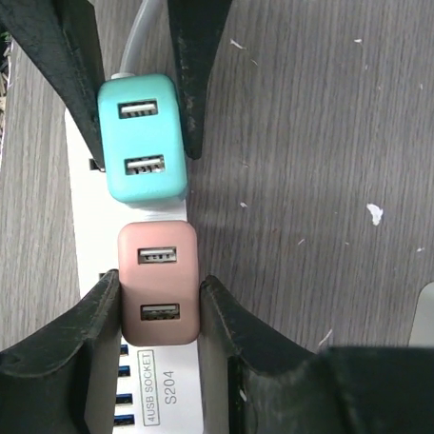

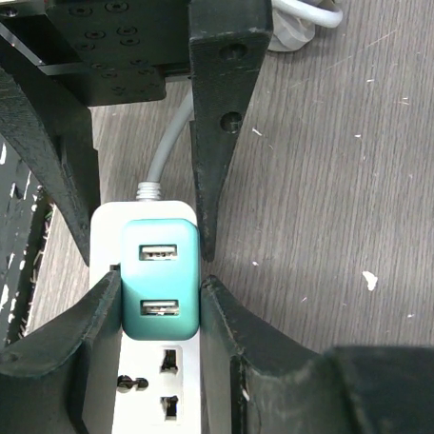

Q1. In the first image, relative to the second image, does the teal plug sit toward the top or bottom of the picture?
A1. Top

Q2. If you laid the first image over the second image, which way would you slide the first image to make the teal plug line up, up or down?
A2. Down

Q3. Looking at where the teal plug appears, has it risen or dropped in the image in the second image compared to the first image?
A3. Dropped

